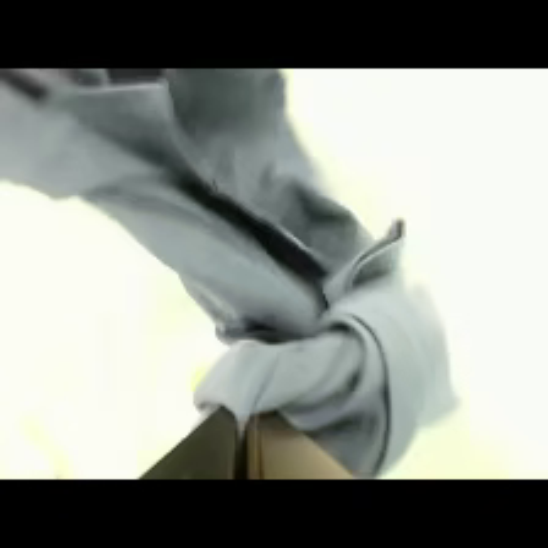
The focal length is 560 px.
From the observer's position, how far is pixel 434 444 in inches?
16.60

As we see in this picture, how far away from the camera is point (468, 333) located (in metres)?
0.422

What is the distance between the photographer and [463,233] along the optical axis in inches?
17.24

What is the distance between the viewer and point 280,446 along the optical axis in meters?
0.152

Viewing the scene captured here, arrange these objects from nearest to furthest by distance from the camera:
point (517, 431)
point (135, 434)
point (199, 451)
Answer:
point (199, 451), point (517, 431), point (135, 434)

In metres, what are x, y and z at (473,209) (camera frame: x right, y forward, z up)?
(0.184, 0.438, 0.074)

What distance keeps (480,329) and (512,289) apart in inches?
1.42

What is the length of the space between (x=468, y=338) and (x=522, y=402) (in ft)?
0.187

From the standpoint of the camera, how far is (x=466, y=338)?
16.63 inches

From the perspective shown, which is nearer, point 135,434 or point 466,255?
point 466,255

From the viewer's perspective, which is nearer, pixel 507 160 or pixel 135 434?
pixel 507 160

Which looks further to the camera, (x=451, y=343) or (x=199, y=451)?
(x=451, y=343)

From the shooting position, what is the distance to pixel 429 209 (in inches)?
18.06

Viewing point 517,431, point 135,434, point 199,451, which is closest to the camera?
point 199,451

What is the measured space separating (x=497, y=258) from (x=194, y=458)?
35.3 centimetres

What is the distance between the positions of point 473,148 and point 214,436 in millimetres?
387

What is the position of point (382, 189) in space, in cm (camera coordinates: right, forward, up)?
(12.6, 48.8, 10.0)

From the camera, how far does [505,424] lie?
0.398 m

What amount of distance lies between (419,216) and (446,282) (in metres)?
0.062

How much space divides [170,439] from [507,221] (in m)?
0.371

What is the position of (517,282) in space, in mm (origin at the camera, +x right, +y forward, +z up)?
(203, 408, 16)

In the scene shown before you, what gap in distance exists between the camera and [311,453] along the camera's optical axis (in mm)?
145

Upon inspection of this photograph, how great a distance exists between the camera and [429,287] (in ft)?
1.464
